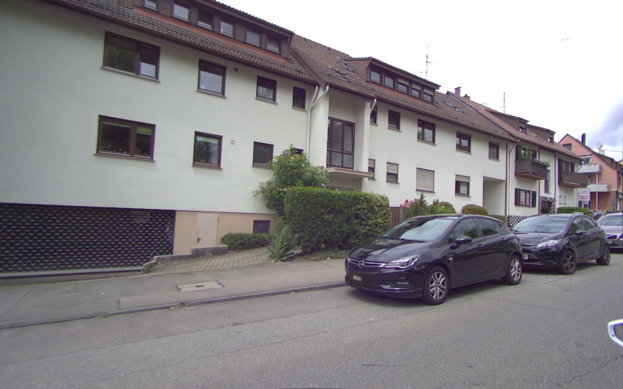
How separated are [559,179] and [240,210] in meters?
29.3

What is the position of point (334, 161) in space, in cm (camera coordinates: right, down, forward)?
(95, -159, 1517)

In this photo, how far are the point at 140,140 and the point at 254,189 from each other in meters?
6.39

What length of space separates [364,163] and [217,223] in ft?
24.0

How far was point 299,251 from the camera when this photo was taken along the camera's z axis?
9.59 meters

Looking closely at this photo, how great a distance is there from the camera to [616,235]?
11.6 m

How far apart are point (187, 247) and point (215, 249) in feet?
4.65

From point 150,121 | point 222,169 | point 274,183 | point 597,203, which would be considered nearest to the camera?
point 150,121

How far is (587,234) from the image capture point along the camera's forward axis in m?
8.57

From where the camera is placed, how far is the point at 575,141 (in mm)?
50330

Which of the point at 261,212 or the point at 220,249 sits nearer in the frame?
the point at 220,249

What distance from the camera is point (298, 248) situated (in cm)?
1124

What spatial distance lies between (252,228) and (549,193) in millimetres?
27771

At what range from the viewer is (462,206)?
20142 mm

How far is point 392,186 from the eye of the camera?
17.1 metres

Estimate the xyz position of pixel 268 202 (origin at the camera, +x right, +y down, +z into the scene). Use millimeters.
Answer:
(-1932, 225, 13665)

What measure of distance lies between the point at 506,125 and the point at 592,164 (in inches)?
1319

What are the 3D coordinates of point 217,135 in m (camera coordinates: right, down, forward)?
(-3.80, -2.30, 12.54)

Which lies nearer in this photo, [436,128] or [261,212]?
[261,212]

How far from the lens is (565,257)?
7.85m

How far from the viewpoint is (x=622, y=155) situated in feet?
205

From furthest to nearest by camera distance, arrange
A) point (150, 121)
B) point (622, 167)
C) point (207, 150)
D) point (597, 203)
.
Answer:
point (622, 167), point (597, 203), point (207, 150), point (150, 121)

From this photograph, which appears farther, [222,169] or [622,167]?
[622,167]
